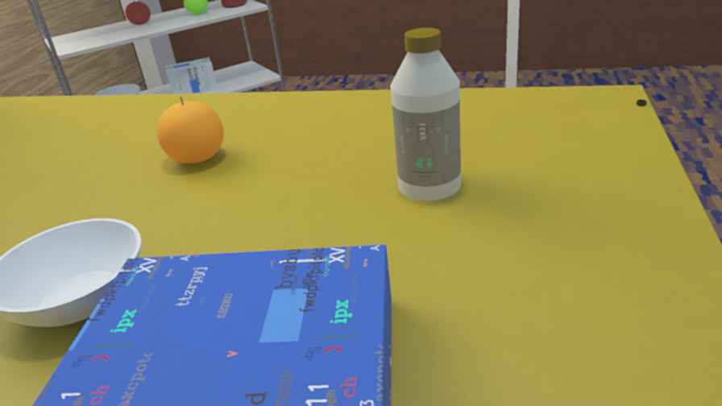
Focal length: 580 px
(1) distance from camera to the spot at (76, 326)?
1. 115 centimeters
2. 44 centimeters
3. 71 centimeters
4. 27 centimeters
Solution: 2.
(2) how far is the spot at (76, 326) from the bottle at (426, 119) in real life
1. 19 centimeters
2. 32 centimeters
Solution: 2.
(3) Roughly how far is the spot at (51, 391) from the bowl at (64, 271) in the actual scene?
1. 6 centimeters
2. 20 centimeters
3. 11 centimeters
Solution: 2.
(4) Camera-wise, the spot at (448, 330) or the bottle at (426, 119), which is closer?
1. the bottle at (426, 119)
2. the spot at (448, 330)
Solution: 2.
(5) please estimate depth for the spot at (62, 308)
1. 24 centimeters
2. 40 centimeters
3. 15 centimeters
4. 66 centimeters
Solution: 2.
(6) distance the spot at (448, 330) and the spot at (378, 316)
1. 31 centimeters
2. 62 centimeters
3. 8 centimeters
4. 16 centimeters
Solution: 3.
